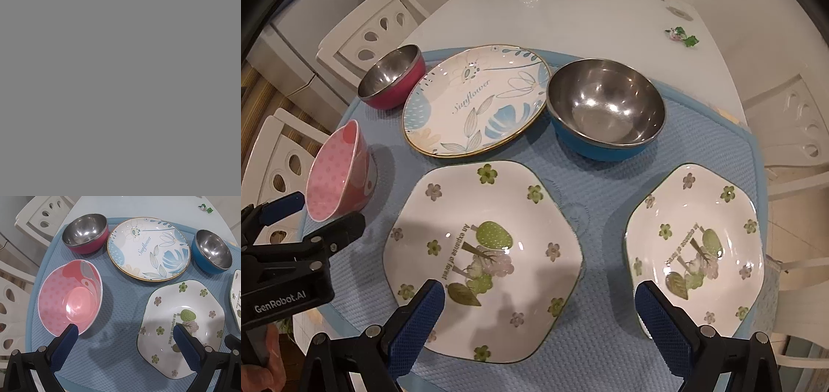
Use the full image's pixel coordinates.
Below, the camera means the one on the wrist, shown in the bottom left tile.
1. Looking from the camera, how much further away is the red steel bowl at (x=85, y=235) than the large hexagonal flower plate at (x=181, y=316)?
The additional distance from the camera to the red steel bowl at (x=85, y=235), beyond the large hexagonal flower plate at (x=181, y=316), is 6 centimetres.
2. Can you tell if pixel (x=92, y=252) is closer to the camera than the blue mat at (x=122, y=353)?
no
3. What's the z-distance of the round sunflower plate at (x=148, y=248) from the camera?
The z-distance from the camera to the round sunflower plate at (x=148, y=248) is 24 centimetres.
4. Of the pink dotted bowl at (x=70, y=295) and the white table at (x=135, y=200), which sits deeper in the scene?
Between the pink dotted bowl at (x=70, y=295) and the white table at (x=135, y=200), the object deeper in the scene is the white table.
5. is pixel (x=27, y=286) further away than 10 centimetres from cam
yes
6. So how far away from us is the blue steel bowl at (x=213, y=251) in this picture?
The photo places the blue steel bowl at (x=213, y=251) at a depth of 20 centimetres.
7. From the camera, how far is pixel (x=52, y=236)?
Looking through the camera, pixel (x=52, y=236) is about 37 centimetres away.
